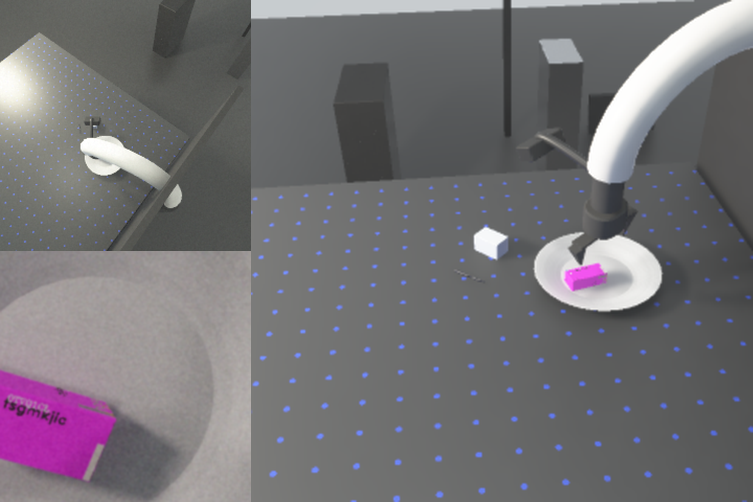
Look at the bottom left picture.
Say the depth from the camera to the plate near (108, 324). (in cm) 21.7 centimetres
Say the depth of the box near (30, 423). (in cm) 19.8 centimetres
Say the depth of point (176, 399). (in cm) 23.7 centimetres
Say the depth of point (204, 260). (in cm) 21.1 centimetres
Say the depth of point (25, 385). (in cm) 20.2 centimetres
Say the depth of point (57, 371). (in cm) 21.7 centimetres
